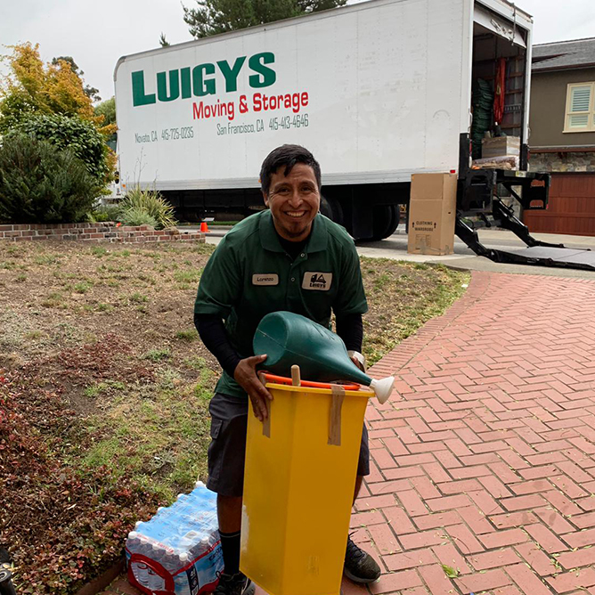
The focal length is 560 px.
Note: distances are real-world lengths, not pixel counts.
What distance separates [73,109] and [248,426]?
67.1ft

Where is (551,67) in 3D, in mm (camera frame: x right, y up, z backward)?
(8468, 7667, -18578)

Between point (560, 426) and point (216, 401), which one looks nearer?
point (216, 401)

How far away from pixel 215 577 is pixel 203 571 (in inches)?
3.0

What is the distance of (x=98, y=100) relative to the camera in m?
52.4

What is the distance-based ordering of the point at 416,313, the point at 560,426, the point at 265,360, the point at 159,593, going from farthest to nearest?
the point at 416,313 → the point at 560,426 → the point at 159,593 → the point at 265,360

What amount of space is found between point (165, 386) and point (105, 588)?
5.20 ft

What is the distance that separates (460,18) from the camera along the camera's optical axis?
29.0ft

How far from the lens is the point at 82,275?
19.4 feet

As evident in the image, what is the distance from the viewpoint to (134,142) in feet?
44.5

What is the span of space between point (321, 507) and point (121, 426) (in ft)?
5.68

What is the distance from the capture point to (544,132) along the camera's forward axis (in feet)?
63.1

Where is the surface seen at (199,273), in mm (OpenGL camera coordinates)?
(-1163, 292, -6652)

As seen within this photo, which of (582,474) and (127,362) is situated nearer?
(582,474)

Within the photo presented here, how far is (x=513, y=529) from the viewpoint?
2574mm

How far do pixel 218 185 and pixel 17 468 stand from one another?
33.8 feet

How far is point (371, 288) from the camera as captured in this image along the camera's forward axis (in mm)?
6887

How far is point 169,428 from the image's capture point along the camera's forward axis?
125 inches

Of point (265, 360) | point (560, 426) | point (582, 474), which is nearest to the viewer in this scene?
point (265, 360)

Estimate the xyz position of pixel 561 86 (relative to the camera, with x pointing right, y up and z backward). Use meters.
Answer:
(8.92, 7.11, -18.84)

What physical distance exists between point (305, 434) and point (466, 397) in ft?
8.66

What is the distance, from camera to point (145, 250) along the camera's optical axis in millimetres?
7828
